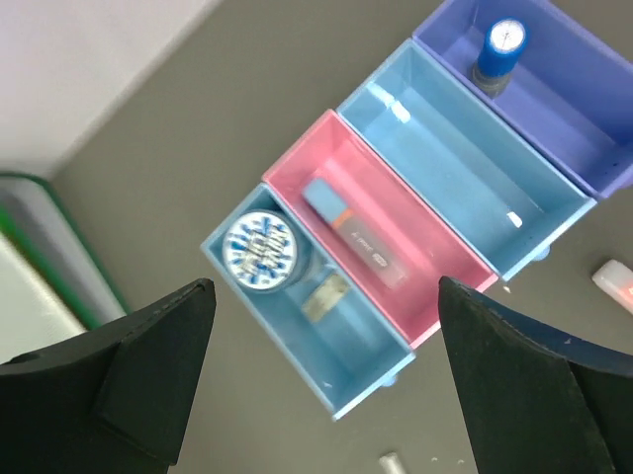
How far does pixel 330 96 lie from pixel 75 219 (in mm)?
320

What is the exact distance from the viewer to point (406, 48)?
0.278 meters

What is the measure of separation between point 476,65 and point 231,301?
30.0 cm

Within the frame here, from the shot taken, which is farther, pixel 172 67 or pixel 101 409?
pixel 172 67

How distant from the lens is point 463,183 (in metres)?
0.327

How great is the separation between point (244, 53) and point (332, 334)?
29.2 centimetres

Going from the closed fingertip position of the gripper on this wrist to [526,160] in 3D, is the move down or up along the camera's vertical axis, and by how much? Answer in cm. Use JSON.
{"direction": "up", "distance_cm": 7.3}

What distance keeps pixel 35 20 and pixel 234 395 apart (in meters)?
0.370

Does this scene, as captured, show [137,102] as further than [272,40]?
Yes

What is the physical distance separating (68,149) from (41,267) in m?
0.154

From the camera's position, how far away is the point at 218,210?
0.391 m

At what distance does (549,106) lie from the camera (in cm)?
31.3

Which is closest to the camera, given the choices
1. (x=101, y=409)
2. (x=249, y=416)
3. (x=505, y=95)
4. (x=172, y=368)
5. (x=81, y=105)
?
(x=101, y=409)

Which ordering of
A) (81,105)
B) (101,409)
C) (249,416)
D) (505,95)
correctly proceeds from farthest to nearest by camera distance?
(81,105)
(249,416)
(505,95)
(101,409)

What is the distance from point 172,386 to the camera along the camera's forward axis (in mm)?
111

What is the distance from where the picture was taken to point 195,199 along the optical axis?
39.9cm

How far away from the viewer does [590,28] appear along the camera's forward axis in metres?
0.311

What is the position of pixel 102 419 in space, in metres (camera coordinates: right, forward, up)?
(-0.044, 0.077, -0.037)

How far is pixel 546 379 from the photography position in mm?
74

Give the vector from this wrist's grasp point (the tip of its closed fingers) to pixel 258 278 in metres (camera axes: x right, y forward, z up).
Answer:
(-0.049, 0.145, -0.012)

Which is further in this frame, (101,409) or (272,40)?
(272,40)

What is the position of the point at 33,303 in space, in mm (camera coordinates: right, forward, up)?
(-272, 360, -62)

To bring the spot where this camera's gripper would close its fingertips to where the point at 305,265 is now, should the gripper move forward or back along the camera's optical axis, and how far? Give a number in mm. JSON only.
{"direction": "forward", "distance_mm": 152}

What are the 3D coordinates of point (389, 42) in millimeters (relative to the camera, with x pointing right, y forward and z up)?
(62, 354, 180)

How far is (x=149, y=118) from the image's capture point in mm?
419

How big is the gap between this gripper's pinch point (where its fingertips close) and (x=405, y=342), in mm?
137

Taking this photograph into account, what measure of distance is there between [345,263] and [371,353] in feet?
0.273
